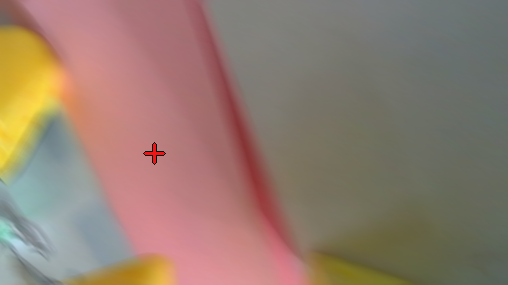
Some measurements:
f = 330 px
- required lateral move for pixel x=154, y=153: Left
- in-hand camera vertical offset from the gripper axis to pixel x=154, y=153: Up: 2cm
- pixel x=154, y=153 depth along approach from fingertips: 3cm
